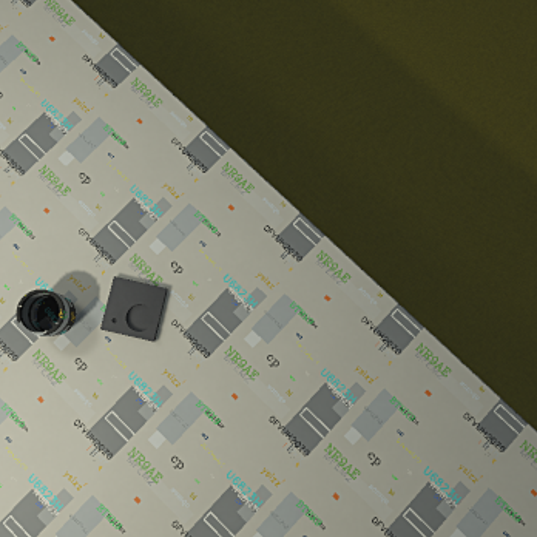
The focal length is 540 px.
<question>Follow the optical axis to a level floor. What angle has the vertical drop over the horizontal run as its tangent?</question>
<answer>81°</answer>
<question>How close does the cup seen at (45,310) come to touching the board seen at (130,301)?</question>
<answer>4 centimetres</answer>
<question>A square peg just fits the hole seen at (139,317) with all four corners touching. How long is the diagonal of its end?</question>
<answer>4 centimetres</answer>
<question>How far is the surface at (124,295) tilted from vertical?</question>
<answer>90°</answer>
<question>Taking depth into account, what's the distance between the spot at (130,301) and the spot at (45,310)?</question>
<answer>13 centimetres</answer>
